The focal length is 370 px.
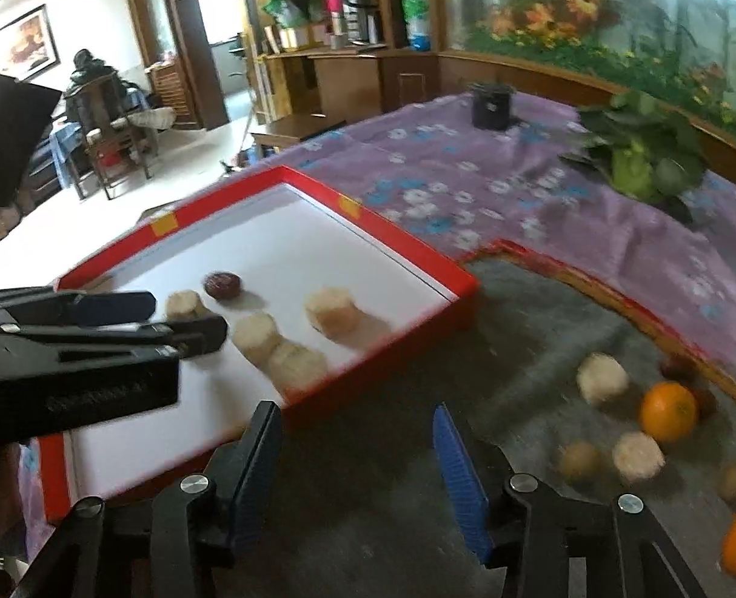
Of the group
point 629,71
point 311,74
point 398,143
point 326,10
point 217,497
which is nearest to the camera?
point 217,497

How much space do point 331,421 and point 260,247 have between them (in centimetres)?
17.0

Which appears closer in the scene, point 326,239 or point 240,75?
point 326,239

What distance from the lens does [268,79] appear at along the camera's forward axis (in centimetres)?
185.2

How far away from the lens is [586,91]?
923 mm

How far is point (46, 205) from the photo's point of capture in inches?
109.18

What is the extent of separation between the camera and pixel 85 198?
102.87 inches

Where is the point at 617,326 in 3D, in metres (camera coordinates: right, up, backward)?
(0.156, -0.015, -0.196)

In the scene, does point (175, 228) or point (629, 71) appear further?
point (629, 71)

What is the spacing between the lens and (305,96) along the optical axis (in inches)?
78.66

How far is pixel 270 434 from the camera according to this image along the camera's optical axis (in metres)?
0.095

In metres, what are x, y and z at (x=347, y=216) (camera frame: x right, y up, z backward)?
(-0.017, 0.067, -0.296)

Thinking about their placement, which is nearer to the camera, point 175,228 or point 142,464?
point 142,464

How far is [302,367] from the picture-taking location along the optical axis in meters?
0.167

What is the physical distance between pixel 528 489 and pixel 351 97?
172.4 centimetres

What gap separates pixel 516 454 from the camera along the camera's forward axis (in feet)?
0.515

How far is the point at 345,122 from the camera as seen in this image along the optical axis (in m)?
1.426

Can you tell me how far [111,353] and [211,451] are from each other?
0.216 feet

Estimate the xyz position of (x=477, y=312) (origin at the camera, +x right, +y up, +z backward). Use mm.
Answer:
(67, -8, -221)

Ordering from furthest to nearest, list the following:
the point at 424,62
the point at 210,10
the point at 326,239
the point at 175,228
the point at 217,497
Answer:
1. the point at 210,10
2. the point at 424,62
3. the point at 175,228
4. the point at 326,239
5. the point at 217,497

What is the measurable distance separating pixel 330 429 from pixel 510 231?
21.2 centimetres

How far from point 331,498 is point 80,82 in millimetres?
3200

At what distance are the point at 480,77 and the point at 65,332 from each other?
4.843ft
